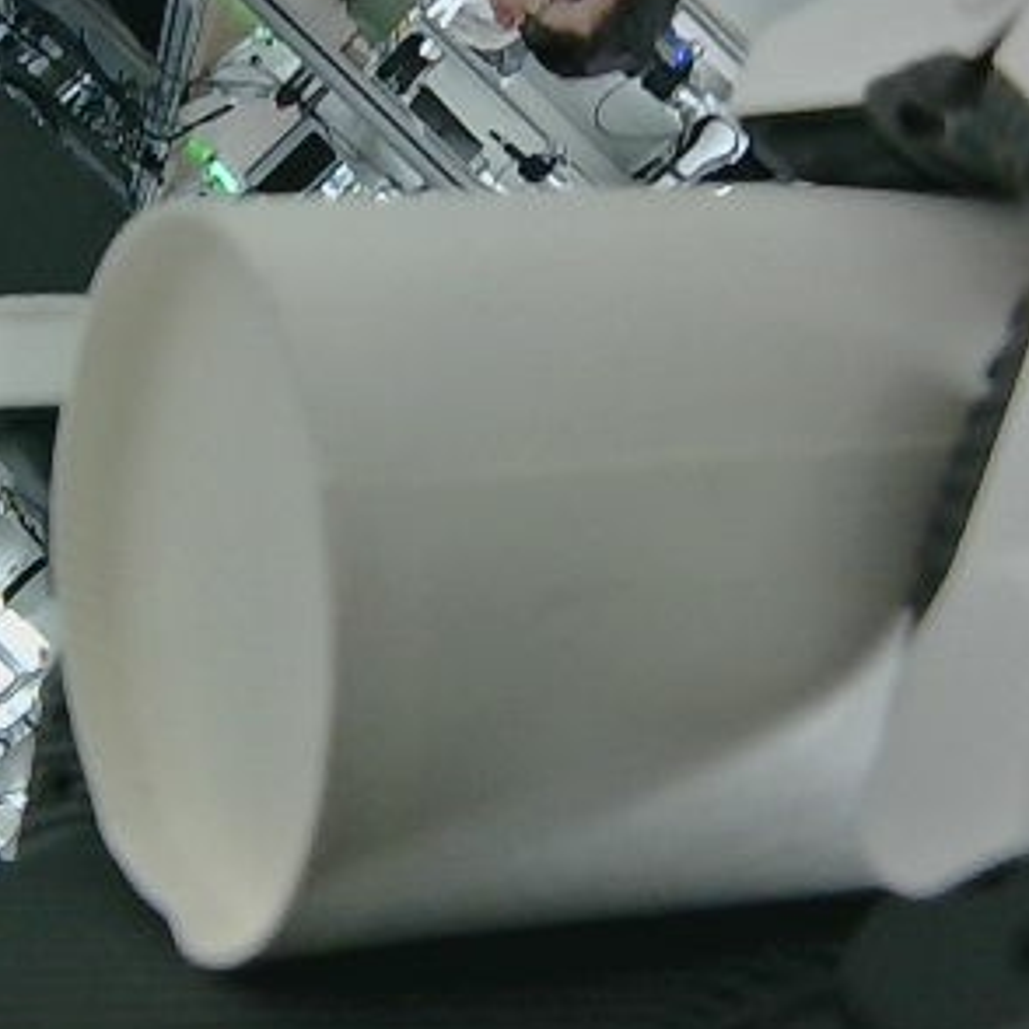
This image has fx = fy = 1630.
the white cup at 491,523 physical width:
2.8 inches.
